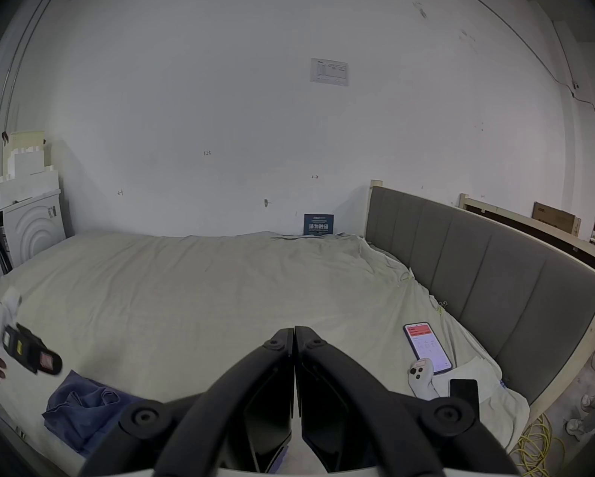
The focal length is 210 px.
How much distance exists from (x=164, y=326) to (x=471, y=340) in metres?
0.768

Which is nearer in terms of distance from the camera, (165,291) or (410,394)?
(410,394)

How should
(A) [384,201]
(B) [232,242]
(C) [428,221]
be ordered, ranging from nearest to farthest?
(C) [428,221]
(A) [384,201]
(B) [232,242]

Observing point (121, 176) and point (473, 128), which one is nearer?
point (121, 176)

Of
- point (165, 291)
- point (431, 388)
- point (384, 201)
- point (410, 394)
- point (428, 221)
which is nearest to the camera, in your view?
point (431, 388)

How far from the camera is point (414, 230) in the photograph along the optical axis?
70.5 centimetres

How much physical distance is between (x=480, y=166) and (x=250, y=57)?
1.818 m

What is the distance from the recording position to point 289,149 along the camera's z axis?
1096mm

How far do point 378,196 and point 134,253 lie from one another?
124.0 centimetres

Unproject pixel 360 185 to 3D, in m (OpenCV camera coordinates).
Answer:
(0.371, -0.310, 1.200)

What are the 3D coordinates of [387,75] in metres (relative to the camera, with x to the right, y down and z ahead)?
(0.552, -0.995, 0.980)

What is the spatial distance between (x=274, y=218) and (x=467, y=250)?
974 millimetres

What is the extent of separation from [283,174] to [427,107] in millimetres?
1072

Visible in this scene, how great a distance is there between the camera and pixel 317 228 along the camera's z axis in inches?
49.57

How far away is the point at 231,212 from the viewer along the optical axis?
1174mm

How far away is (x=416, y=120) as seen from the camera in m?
1.088

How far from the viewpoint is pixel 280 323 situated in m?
0.510

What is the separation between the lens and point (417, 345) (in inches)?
16.52

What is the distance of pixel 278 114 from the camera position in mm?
1025

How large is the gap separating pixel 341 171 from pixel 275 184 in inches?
15.10

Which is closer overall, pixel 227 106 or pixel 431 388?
pixel 431 388

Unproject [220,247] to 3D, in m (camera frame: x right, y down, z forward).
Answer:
(-0.367, 0.043, 0.968)

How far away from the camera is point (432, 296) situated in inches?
21.51
